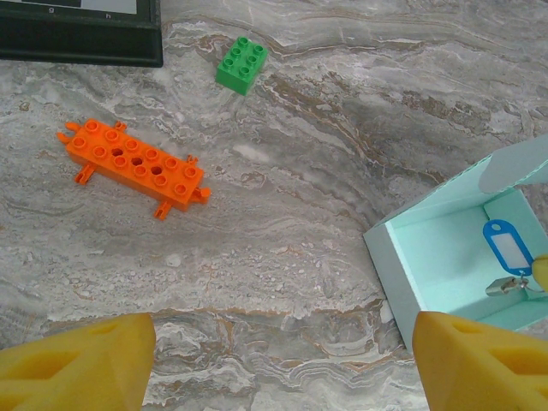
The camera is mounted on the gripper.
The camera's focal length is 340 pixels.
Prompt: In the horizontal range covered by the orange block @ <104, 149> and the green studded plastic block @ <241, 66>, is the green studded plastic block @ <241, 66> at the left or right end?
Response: right

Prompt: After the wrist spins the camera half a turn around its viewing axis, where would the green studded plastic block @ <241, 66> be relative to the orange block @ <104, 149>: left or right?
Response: left

